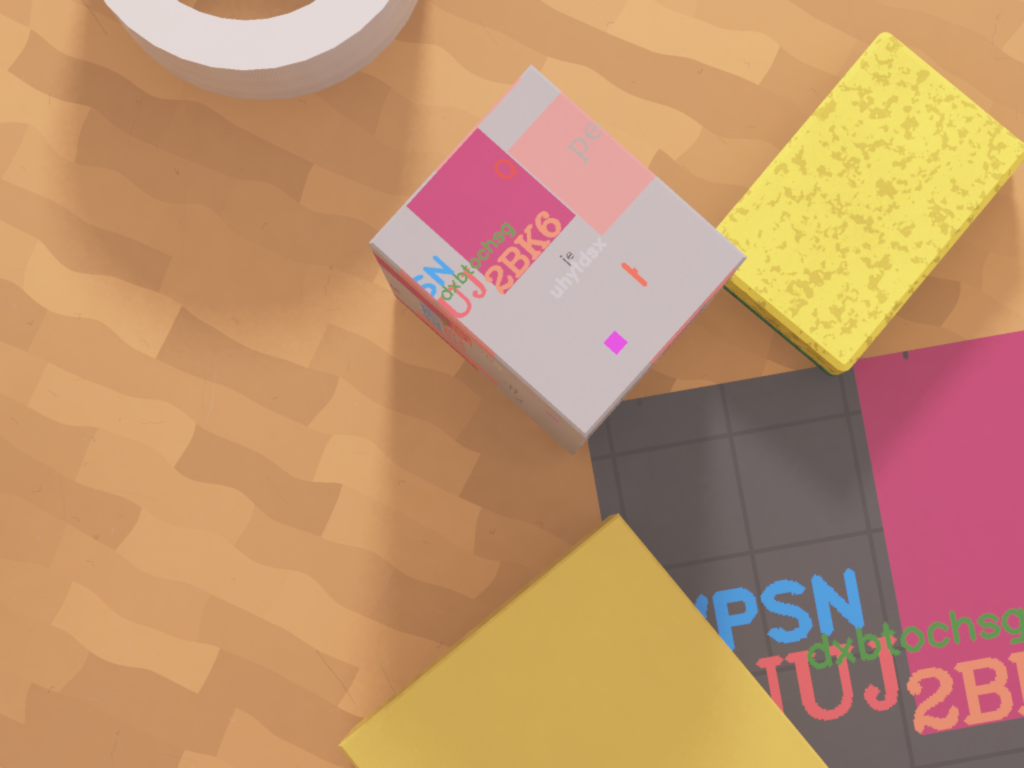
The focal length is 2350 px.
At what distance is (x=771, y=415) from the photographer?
72.6 cm

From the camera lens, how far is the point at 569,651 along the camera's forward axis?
2.159 ft

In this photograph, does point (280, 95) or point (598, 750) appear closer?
point (598, 750)

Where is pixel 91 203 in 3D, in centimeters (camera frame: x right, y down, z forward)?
(-13.1, -5.6, 73.1)

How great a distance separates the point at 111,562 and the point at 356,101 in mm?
162

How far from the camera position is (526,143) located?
1.961 ft

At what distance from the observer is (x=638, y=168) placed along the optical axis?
1.960ft

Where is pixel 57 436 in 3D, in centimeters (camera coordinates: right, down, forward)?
(-14.0, 1.6, 72.6)

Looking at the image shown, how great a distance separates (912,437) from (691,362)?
0.072m

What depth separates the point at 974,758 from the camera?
2.359ft

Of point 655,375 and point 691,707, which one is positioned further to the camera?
point 655,375

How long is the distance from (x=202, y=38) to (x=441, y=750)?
21.7cm

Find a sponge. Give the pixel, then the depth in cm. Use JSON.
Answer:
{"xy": [865, 204], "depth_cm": 70.4}

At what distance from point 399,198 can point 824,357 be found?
0.461ft

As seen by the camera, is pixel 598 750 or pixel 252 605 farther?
pixel 252 605

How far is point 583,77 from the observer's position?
2.405ft

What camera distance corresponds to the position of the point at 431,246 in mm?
596

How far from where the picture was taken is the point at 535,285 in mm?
595
